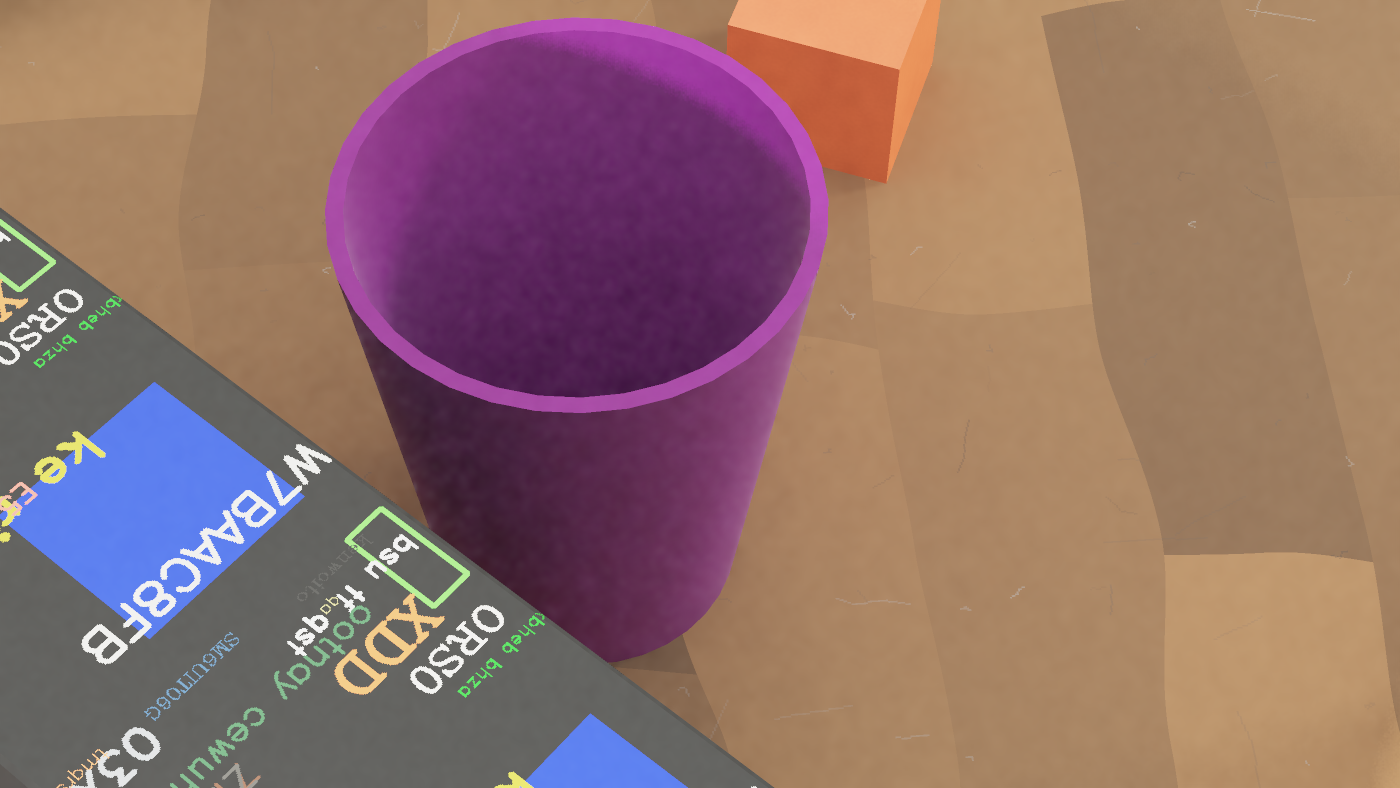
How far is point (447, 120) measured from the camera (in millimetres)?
474

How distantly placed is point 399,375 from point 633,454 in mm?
40

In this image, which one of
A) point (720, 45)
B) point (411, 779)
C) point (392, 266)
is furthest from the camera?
point (720, 45)

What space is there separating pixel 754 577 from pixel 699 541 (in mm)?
47

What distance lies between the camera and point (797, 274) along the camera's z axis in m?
0.44

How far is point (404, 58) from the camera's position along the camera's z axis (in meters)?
0.61

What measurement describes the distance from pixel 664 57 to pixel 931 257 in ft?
0.40

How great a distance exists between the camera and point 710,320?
511 millimetres

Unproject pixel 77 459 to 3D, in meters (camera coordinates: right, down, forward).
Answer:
(-0.077, 0.008, 0.331)

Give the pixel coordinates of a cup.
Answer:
(582,282)

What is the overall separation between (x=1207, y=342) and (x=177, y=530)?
29.5 centimetres

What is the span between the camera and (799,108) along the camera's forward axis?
1.892 ft

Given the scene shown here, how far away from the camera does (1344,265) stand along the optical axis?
577mm

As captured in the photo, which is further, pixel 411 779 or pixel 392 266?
pixel 392 266

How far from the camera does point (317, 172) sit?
23.10 inches

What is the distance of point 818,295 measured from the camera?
0.57 m

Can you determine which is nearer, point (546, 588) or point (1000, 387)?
point (546, 588)

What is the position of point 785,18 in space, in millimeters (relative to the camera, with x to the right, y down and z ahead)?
(18, -79, 564)
